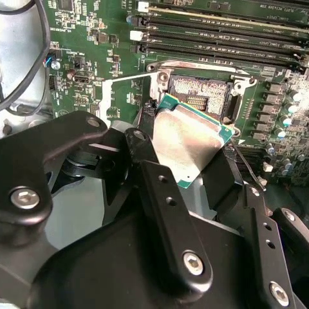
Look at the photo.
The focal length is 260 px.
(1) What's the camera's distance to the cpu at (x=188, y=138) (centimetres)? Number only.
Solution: 14.2
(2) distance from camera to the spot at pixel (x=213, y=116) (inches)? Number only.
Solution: 9.9
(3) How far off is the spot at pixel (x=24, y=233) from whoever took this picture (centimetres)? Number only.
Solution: 6.4
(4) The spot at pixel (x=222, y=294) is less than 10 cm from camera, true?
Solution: yes
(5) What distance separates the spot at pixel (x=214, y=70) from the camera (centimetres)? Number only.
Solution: 22.8
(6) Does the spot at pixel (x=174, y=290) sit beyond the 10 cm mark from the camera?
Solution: no
